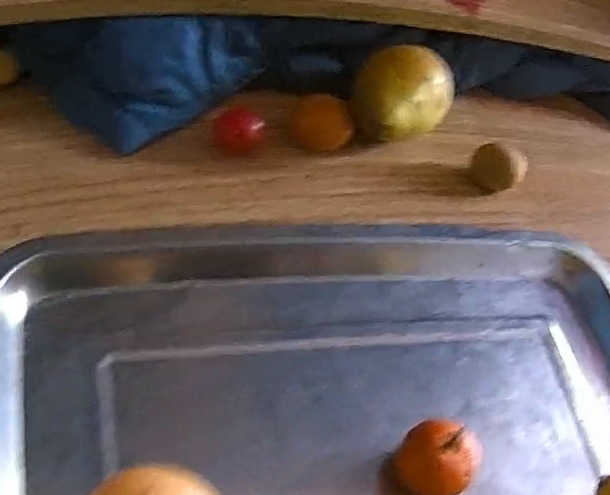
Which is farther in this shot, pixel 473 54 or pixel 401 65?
pixel 473 54

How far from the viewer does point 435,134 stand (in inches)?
14.98

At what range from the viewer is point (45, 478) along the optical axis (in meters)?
0.20

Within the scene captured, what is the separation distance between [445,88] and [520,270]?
10.3 centimetres

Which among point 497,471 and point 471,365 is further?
point 471,365

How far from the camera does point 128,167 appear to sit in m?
0.31

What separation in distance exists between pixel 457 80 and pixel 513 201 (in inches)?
3.53

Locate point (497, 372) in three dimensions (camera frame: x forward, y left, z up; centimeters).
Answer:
(27.6, -8.4, -5.2)

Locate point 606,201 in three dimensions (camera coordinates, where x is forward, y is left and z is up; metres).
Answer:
(0.381, -0.186, 0.036)

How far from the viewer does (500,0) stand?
1.251ft

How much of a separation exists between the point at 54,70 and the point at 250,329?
0.18m

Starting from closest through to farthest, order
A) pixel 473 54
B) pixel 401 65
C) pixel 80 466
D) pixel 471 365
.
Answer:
1. pixel 80 466
2. pixel 471 365
3. pixel 401 65
4. pixel 473 54

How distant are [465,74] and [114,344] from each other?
27.0 centimetres

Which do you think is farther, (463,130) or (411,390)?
(463,130)

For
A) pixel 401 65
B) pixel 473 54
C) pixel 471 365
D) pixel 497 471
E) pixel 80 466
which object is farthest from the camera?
pixel 473 54

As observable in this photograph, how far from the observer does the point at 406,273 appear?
11.68 inches

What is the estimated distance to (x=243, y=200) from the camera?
1.020ft

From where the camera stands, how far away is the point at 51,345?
9.31 inches

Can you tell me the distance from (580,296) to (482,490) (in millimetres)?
127

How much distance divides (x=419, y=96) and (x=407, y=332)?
4.92 inches

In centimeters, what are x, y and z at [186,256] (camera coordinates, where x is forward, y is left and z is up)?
(26.6, 4.8, -0.3)

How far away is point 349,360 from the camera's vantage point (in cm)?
26.2

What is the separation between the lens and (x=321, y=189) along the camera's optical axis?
0.33 m
